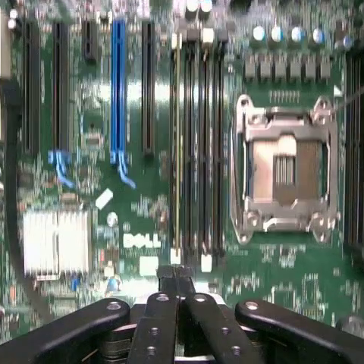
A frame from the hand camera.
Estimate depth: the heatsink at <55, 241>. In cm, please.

Roughly 20 centimeters.

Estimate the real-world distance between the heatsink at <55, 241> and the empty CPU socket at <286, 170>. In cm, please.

Roughly 17 centimeters.

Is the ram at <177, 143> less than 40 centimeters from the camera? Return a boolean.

True

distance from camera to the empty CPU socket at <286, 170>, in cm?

Roughly 22 centimeters.

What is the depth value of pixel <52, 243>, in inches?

Roughly 8 inches.

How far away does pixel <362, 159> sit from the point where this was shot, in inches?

Roughly 9 inches.

